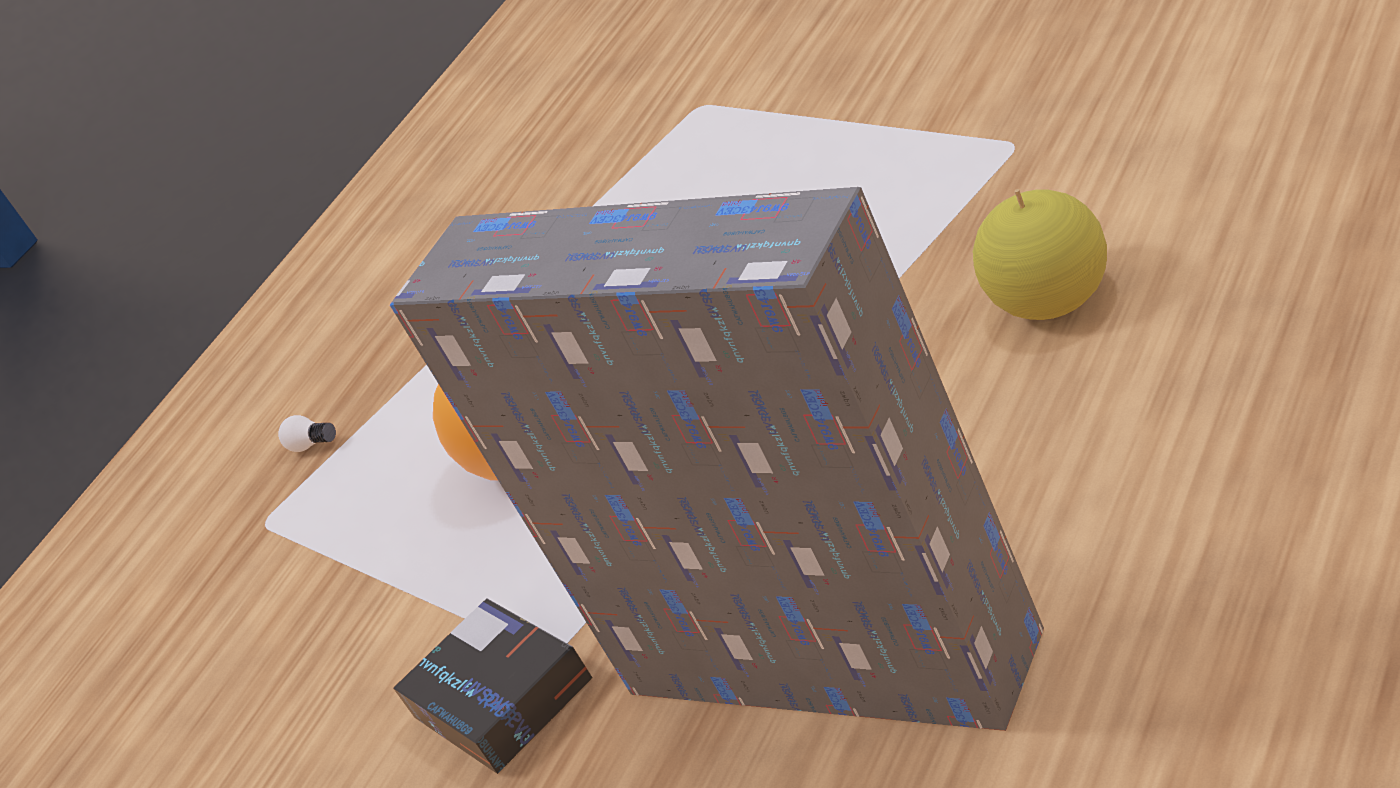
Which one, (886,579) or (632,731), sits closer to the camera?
(886,579)

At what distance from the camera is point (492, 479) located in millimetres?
1024

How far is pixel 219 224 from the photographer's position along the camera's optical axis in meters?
3.348

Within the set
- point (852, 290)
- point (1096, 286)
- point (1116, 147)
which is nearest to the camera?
point (852, 290)

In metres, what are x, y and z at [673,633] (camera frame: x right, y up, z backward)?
(-0.011, -0.104, -0.828)

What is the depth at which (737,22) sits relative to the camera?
53.38 inches

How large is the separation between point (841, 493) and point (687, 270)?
105 millimetres

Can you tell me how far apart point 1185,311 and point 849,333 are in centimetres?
32.2

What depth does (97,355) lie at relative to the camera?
3.149m

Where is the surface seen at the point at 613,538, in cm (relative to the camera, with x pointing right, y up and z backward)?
(-3.6, -6.0, -79.5)

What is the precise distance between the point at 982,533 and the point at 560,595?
10.59 inches

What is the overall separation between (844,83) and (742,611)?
1.736 ft

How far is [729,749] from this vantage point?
32.72 inches

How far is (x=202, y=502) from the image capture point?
115.1cm

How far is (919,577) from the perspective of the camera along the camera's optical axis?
0.730m

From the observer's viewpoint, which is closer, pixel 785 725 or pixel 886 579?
pixel 886 579

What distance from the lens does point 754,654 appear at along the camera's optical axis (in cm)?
81.4
